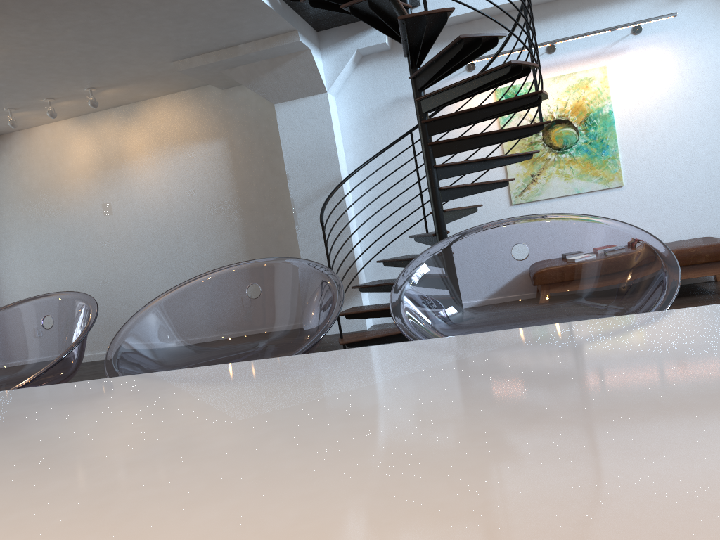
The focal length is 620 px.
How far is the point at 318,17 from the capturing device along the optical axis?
6.07 meters

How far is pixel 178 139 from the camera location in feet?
23.9

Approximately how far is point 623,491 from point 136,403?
668 mm

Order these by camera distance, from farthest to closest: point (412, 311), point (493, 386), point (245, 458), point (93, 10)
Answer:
point (93, 10), point (412, 311), point (493, 386), point (245, 458)

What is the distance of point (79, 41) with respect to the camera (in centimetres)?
518

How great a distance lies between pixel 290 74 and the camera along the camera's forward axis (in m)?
6.37

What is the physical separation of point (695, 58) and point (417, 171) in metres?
2.86

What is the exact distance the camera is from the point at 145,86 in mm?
6774

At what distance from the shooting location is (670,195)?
6.14 m

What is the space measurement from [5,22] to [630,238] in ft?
16.1

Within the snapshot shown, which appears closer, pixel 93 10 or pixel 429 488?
pixel 429 488

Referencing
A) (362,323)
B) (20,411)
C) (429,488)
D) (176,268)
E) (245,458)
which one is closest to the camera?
(429,488)

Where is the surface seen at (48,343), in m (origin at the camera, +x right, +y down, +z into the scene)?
(-0.85, 0.20, 1.70)

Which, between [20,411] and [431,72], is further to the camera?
[431,72]

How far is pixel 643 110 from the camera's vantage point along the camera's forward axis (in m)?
6.13

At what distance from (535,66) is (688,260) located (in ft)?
7.23

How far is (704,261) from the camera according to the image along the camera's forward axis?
529 cm

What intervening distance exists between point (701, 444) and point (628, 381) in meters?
0.16

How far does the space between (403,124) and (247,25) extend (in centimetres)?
197

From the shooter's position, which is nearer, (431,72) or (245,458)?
(245,458)

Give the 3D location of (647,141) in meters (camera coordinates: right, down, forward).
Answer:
(2.83, -1.26, 6.15)

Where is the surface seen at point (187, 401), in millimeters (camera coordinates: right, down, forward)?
(-224, 171, 810)

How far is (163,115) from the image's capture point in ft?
24.0
